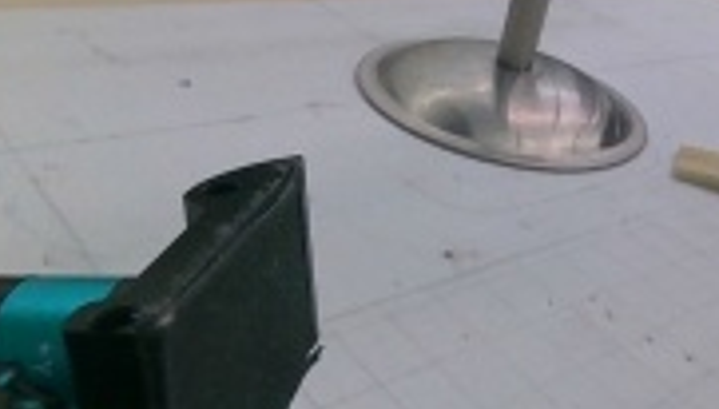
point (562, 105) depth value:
42 centimeters
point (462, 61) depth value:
45 centimeters
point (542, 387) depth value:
25 centimeters
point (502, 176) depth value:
37 centimeters
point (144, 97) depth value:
38 centimeters
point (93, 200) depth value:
31 centimeters
